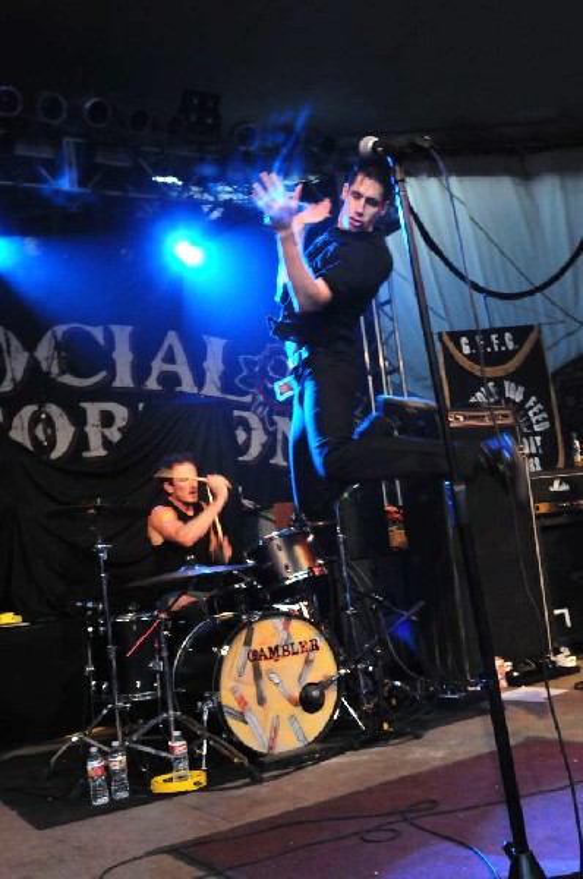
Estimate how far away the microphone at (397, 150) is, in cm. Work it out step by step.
Edge pixels: (357, 147), (435, 150)
True span across the line of sight ~ 20.4 cm
Apparent span = sqrt((435 - 357)**2 + (150 - 147)**2) = 78 px
Focal length ~ 860 px
Distance = focal length * true span / apparent span = 860 * 20.4 / 78 = 224.9 cm
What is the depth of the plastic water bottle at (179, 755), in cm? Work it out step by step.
Edge pixels: (176, 730), (181, 779)
True span across the line of sight ~ 21.5 cm
Apparent span = sqrt((181 - 176)**2 + (779 - 730)**2) = 49 px
Distance = focal length * true span / apparent span = 860 * 21.5 / 49 = 377.3 cm
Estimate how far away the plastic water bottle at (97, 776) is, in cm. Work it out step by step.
Edge pixels: (94, 746), (100, 806)
True span across the line of sight ~ 25.6 cm
Apparent span = sqrt((100 - 94)**2 + (806 - 746)**2) = 60 px
Distance = focal length * true span / apparent span = 860 * 25.6 / 60 = 366.9 cm
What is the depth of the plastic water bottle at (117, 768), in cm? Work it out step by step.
Edge pixels: (115, 742), (120, 800)
True span across the line of sight ~ 25.4 cm
Apparent span = sqrt((120 - 115)**2 + (800 - 742)**2) = 58 px
Distance = focal length * true span / apparent span = 860 * 25.4 / 58 = 376.6 cm
